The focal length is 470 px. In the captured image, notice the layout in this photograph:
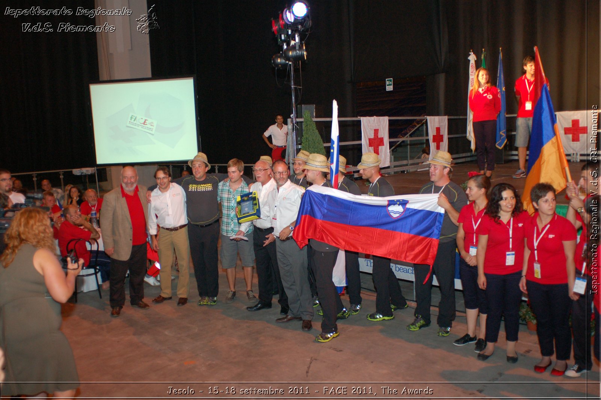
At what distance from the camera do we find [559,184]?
4672 millimetres

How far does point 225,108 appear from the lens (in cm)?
1529

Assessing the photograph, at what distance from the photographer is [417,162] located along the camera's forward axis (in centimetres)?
1116

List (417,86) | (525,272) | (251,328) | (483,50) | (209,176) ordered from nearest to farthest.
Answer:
(525,272)
(251,328)
(209,176)
(483,50)
(417,86)

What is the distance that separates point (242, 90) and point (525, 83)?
9102mm

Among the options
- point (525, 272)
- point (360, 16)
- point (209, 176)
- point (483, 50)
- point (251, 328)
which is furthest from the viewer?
point (360, 16)

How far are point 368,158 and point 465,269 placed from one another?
5.36ft

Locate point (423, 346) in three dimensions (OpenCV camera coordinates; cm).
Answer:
(119, 142, 454)

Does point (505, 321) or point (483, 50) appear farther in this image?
point (483, 50)

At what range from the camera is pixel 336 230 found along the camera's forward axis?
502 cm

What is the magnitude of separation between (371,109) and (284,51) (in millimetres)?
9951

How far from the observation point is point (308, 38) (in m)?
13.3

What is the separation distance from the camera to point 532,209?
15.8 ft

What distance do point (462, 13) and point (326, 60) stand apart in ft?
12.0

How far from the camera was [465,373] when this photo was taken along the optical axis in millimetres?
3979

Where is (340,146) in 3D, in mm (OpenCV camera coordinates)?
(1109, -1470, 12883)

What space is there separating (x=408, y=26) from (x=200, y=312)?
30.2ft

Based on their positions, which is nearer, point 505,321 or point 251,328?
point 505,321

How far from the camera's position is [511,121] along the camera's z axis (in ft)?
40.0

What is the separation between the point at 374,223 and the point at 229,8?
11.9 metres

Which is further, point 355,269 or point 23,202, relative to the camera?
point 23,202

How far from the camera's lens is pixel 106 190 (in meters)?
14.7

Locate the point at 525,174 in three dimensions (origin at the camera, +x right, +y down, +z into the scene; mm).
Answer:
(3935, -443, 8195)
